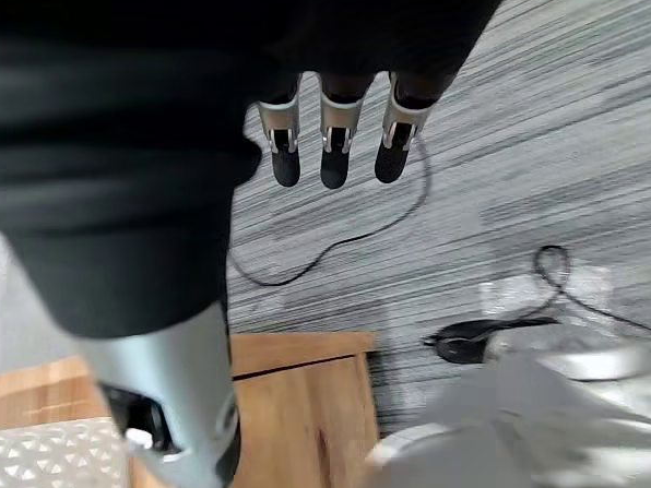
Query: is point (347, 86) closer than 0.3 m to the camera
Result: Yes.
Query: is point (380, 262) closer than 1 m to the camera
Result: Yes.
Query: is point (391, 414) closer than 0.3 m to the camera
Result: No.
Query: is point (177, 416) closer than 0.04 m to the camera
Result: No.
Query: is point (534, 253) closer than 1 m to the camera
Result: Yes.
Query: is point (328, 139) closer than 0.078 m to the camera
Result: No.
